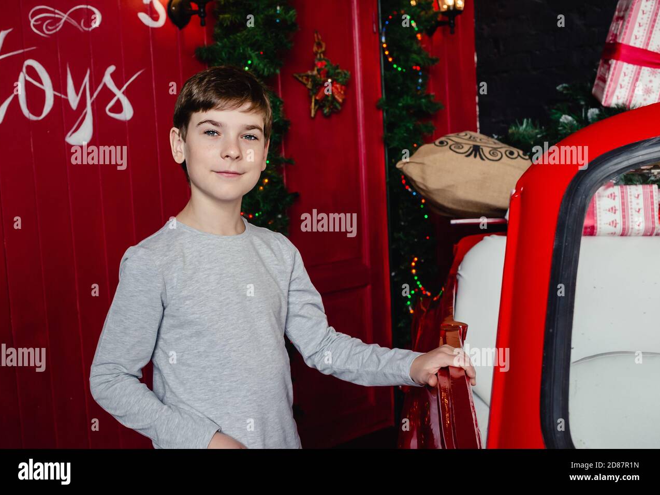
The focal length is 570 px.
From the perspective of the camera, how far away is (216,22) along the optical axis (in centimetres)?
256

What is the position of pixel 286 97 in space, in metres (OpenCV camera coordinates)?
(-0.23, -0.78, 2.94)

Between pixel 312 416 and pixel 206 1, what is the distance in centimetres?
213

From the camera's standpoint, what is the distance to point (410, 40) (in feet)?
11.2

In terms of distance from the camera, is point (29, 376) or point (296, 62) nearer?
point (29, 376)

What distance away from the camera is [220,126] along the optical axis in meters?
1.23

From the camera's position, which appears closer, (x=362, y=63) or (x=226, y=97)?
(x=226, y=97)

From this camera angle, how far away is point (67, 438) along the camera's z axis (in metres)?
2.22

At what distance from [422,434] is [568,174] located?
62 centimetres

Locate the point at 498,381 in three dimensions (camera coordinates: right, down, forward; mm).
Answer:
(286, 227, 960)

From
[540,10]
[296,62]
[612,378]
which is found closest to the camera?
[612,378]

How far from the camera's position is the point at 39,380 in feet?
7.10

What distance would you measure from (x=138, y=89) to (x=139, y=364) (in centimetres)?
162

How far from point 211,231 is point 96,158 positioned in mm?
1267

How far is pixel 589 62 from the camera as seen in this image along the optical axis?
11.6 ft

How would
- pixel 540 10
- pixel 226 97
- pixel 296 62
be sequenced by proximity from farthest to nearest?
1. pixel 540 10
2. pixel 296 62
3. pixel 226 97

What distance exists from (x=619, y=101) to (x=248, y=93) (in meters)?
1.99

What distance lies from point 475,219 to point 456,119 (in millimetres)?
1880

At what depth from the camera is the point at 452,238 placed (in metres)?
3.49

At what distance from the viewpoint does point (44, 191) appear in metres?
2.15

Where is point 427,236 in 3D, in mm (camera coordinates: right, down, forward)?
(601, -66, 3505)

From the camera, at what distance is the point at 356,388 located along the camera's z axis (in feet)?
10.9
